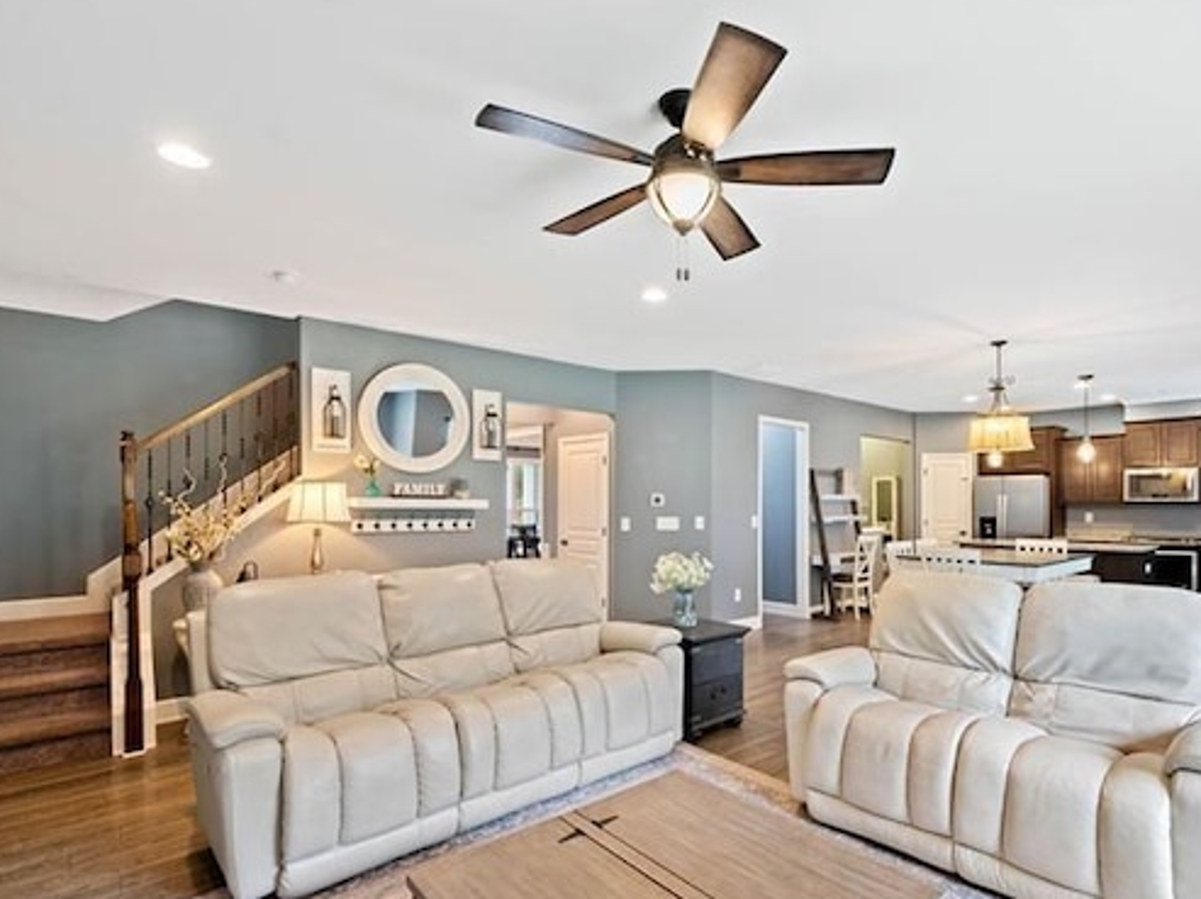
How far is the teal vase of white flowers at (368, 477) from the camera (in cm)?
507.4
